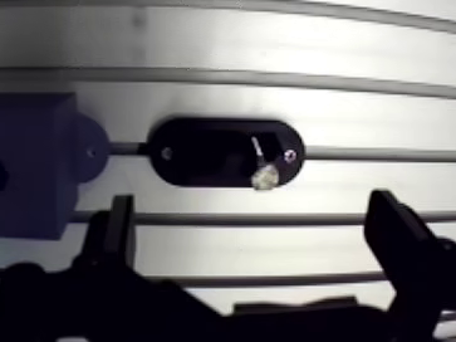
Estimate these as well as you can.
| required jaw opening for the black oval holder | 4.5 centimeters |
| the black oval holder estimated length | 10.9 centimeters |
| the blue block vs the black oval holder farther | the black oval holder |
